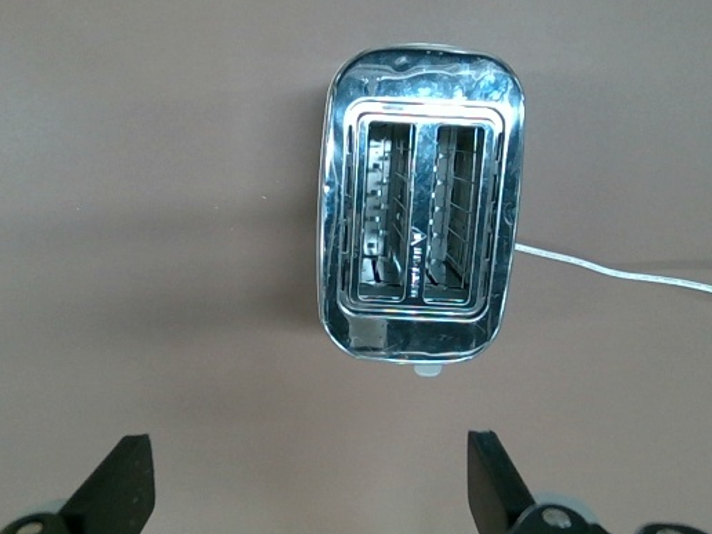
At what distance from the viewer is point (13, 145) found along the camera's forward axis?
1.860 feet

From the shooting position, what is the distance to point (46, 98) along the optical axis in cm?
55.6

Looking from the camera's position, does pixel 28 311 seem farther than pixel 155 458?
No

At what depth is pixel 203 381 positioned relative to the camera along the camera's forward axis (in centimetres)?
63.3

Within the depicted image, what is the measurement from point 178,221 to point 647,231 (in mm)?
524

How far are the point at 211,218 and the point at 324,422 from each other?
0.277 meters

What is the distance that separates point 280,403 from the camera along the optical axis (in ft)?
2.103

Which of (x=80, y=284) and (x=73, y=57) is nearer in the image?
(x=73, y=57)

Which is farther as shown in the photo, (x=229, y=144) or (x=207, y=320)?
(x=207, y=320)

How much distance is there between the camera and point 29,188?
578 millimetres

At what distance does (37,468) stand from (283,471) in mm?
304

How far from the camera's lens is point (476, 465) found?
0.144 m

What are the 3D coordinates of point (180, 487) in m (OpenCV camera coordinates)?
(-0.218, 0.274, 0.664)

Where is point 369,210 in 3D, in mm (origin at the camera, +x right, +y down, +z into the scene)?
(11, -49, 459)

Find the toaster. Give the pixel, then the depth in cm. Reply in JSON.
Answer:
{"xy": [422, 225], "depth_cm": 41.5}

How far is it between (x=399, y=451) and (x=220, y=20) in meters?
0.532

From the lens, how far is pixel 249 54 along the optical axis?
0.549m

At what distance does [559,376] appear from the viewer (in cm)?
63.8
